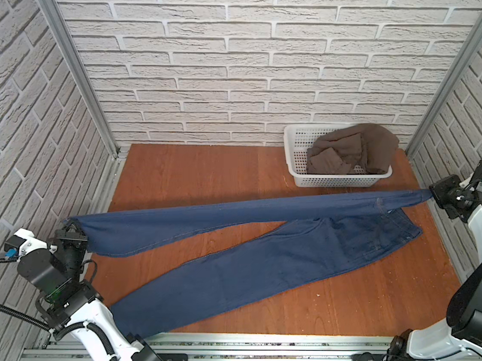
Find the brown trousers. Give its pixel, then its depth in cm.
(364, 148), 113.9 cm
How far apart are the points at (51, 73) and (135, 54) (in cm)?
24.5
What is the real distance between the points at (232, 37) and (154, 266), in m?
0.727
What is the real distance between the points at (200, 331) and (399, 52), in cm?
101.7
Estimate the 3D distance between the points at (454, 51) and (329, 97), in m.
0.394
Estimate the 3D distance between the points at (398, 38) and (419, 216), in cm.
58.0
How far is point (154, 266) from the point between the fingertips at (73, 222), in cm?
27.6
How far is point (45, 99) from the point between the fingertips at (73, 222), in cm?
36.2
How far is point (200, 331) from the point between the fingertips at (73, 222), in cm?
42.6
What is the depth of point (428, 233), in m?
1.024
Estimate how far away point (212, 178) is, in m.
1.150
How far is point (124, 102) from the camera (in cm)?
111.5
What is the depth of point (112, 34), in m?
0.928
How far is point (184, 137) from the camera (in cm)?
123.7
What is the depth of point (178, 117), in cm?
117.2
